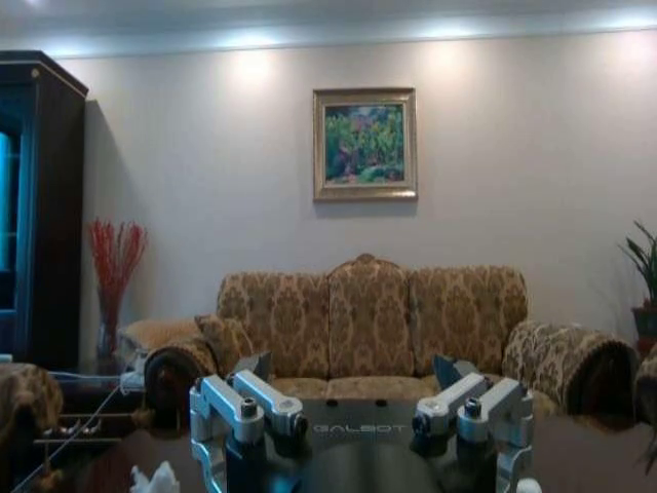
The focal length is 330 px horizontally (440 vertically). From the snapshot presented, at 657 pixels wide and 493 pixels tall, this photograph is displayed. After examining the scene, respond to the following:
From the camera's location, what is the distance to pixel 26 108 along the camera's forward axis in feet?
7.04

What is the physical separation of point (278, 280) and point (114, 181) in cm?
146.7

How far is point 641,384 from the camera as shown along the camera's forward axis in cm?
133.7

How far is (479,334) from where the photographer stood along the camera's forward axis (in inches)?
79.50

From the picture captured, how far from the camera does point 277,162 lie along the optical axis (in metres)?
2.50

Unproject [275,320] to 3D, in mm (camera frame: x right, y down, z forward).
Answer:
(-350, 330, 2090)

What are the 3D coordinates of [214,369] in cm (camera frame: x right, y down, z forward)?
(-56.3, 42.6, 159.0)

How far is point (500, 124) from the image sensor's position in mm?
2484

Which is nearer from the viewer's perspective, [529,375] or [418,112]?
[529,375]

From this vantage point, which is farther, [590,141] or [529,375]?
[590,141]

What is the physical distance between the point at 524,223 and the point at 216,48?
253.7cm

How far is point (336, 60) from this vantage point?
255.8 centimetres

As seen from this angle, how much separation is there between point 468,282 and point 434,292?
0.725 ft

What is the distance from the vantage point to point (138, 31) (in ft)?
8.59

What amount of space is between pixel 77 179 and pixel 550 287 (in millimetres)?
3502

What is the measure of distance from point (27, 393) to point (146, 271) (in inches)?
56.42

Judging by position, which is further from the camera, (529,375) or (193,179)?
(193,179)

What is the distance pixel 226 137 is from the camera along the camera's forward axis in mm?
2531

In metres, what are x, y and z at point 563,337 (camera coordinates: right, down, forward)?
(1.110, 0.313, 1.583)

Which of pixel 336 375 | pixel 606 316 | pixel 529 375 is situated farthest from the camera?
pixel 606 316

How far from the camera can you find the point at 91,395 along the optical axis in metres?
1.58

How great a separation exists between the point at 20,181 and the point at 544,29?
3758 millimetres

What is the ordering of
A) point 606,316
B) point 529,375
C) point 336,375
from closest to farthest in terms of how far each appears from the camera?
point 529,375 < point 336,375 < point 606,316
